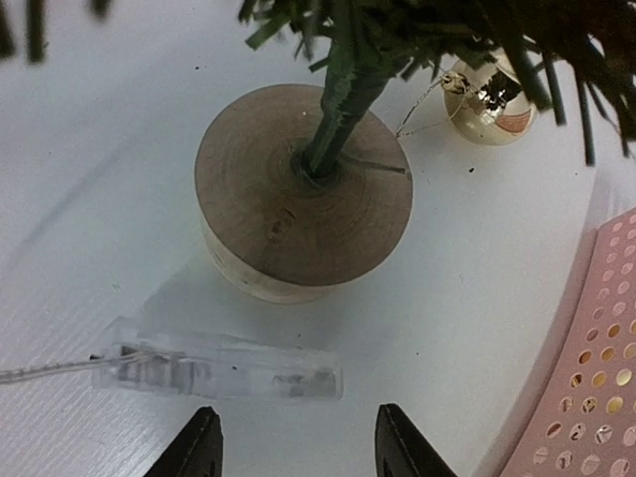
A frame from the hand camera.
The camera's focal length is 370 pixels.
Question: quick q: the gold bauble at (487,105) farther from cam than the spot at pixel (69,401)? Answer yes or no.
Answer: yes

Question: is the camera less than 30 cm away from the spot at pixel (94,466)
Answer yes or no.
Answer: yes

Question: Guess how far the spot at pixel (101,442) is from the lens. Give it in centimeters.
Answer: Looks like 11.5 cm.

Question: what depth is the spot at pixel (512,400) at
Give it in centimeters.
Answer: It's 16.7 cm away.

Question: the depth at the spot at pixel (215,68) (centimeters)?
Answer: That's 17.6 cm.

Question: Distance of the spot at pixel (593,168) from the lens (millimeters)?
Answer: 245 mm from the camera.

